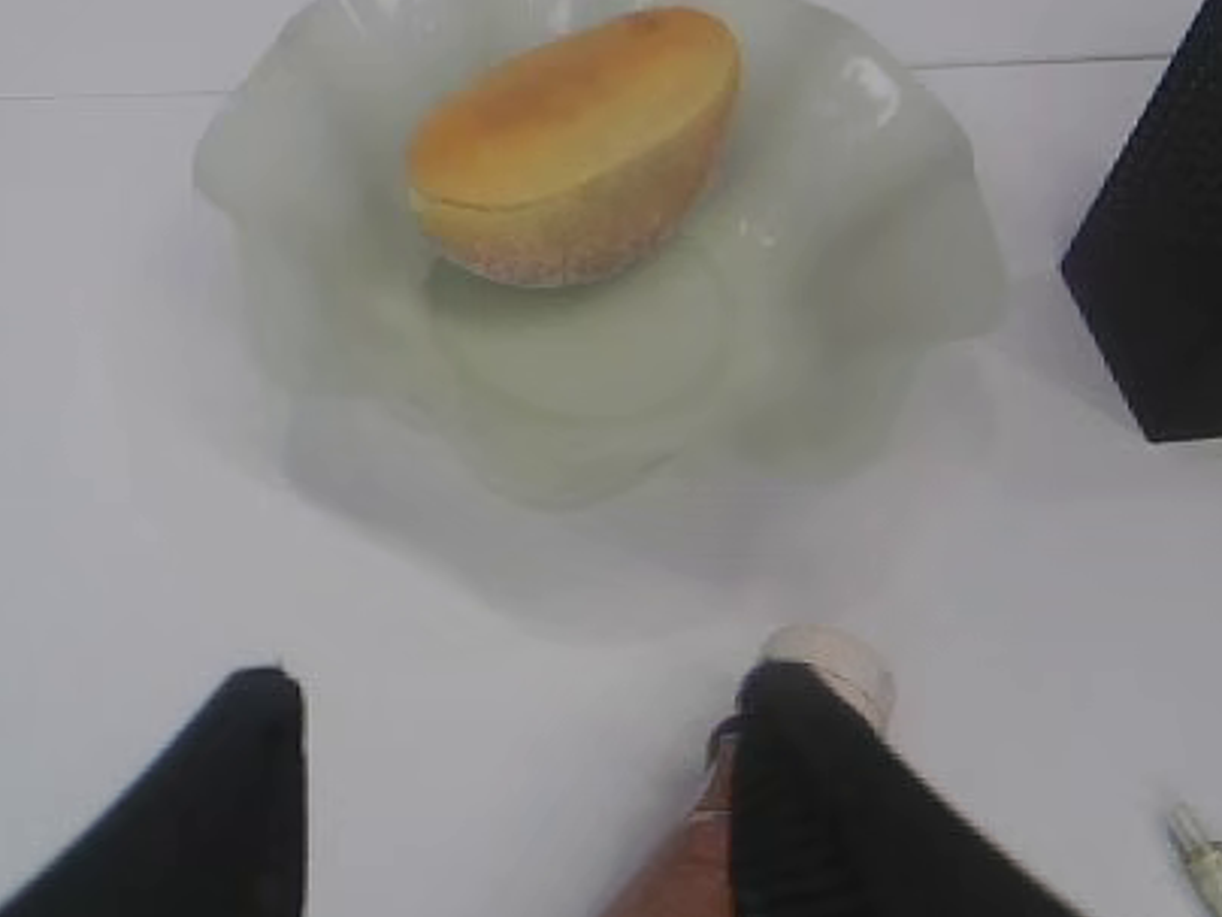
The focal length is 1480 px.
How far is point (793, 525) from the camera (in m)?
0.404
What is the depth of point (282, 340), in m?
0.388
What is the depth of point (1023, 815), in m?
0.355
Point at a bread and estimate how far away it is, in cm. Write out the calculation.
Position in the image: (567, 158)
Edge pixels: (546, 47), (628, 262)
Size in the image = √((628 − 546)² + (262 − 47)²) = 230 px
Physical size ≈ 6.5 cm
Depth = focal length × physical size / size in the image = 1480 × 6.5 / 230 = 41.8 cm
